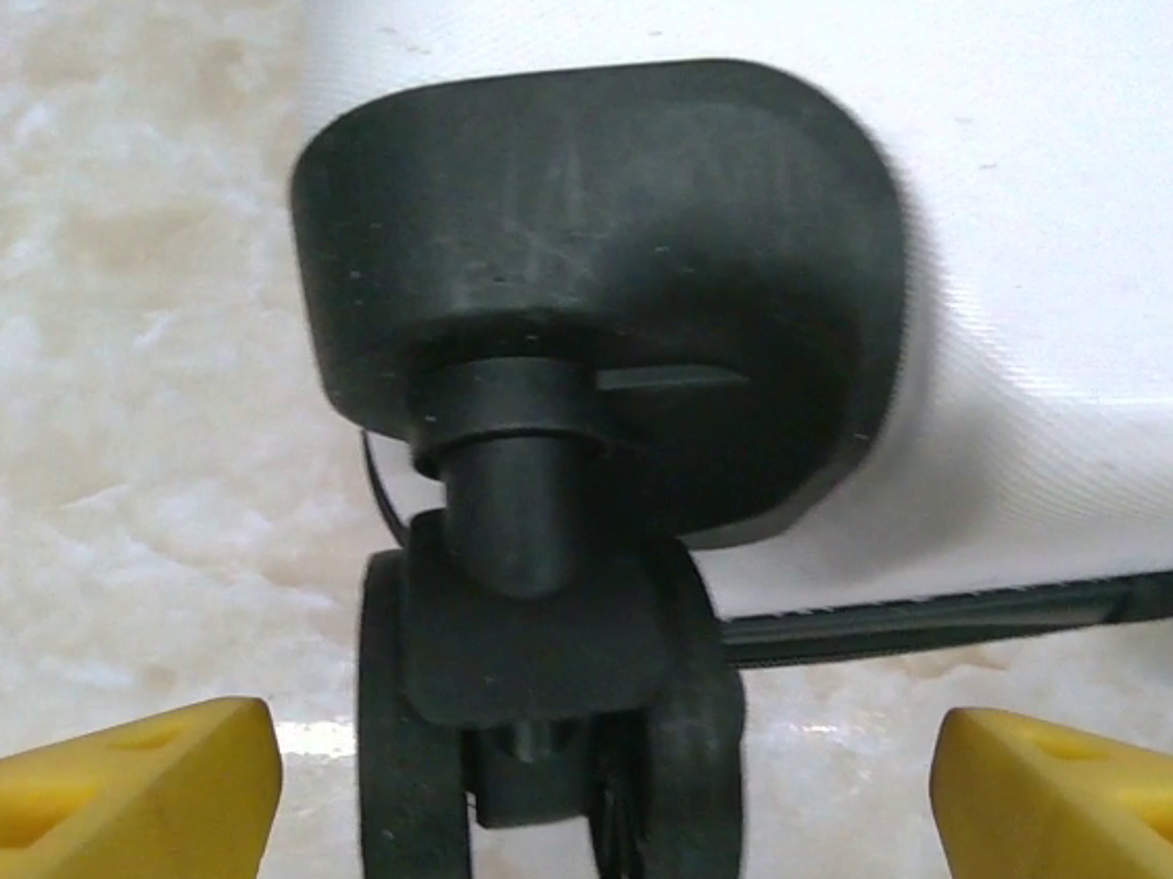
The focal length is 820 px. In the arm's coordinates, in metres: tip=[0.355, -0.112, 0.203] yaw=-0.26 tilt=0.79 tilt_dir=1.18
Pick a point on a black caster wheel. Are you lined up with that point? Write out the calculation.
Black caster wheel: pixel (666, 809)
Going straight down, the gripper lands at: (606, 745)
Offset right in the image ≈ 0.005 m
Offset up in the image ≈ -0.006 m
Image right, in the arm's axes = (cos(yaw), sin(yaw)) = (cos(-0.26), sin(-0.26)) = (0.966, -0.257)
Image up, in the arm's axes = (-sin(yaw), cos(yaw)) = (0.257, 0.966)
Move = offset right × image right + offset up × image up = 0.005 × (0.966, -0.257) + (-0.006) × (0.257, 0.966) = (0.003, -0.007) m
Target = tip + move = (0.355, -0.112) + (0.003, -0.007) = (0.358, -0.119) m
Length of the move = √(0.003² + (-0.007)²) = 0.008 m
Lined up (within 0.02 m)? 0.008 < 0.02, so yes
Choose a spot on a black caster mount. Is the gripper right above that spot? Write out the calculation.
Black caster mount: pixel (610, 291)
Going straight down, the gripper lands at: (606, 745)
Offset right in the image ≈ -0.004 m
Offset up in the image ≈ 0.038 m
Image right, in the arm's axes = (cos(yaw), sin(yaw)) = (cos(-0.26), sin(-0.26)) = (0.966, -0.257)
Image up, in the arm's axes = (-sin(yaw), cos(yaw)) = (0.257, 0.966)
Move = offset right × image right + offset up × image up = -0.004 × (0.966, -0.257) + 0.038 × (0.257, 0.966) = (0.006, 0.038) m
Target = tip + move = (0.355, -0.112) + (0.006, 0.038) = (0.361, -0.074) m
Length of the move = √(0.006² + 0.038²) = 0.038 m
Lined up (within 0.02 m)? 0.038 ≥ 0.02, so no
